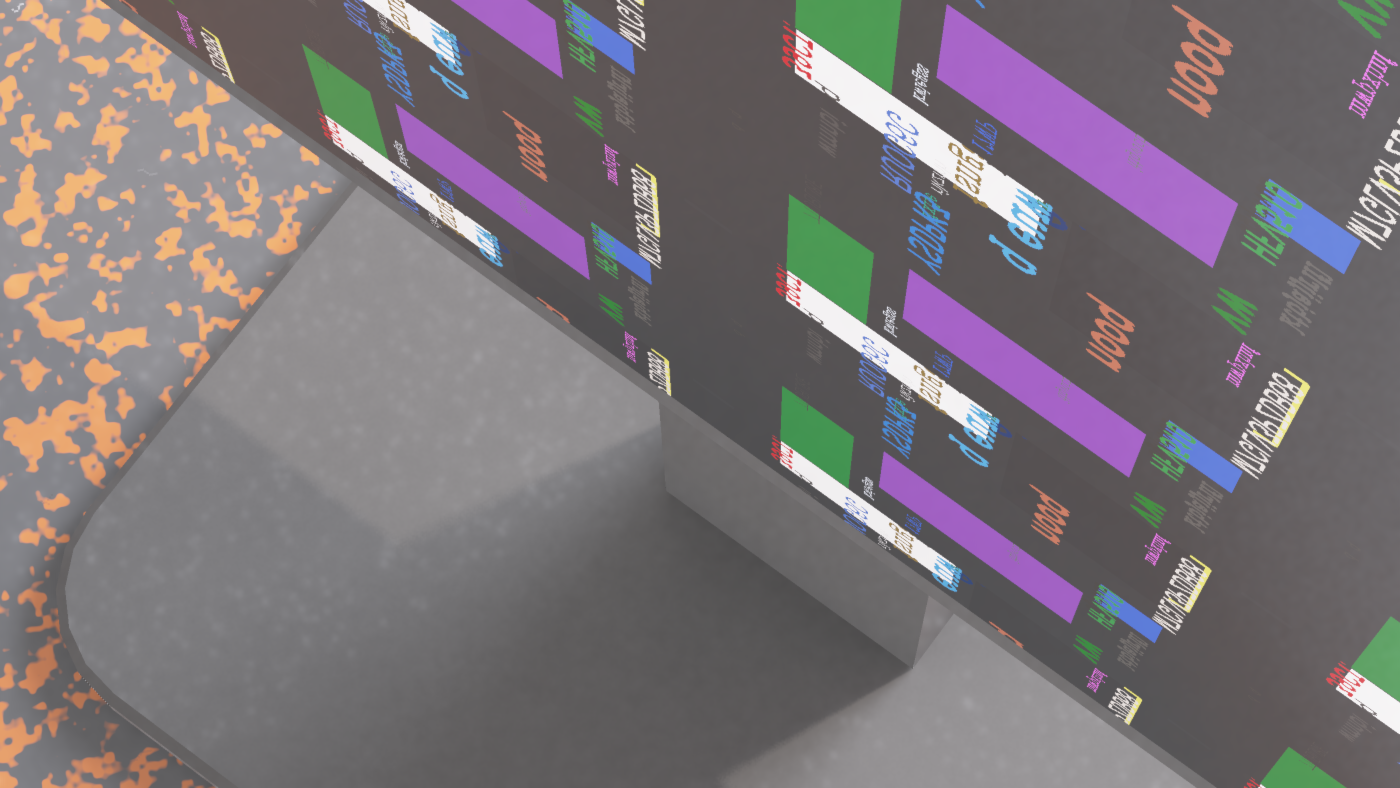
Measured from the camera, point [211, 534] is 694 mm away.
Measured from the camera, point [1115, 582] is 497 mm away.
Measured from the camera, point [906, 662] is 685 mm away.
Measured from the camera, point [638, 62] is 439 mm away.
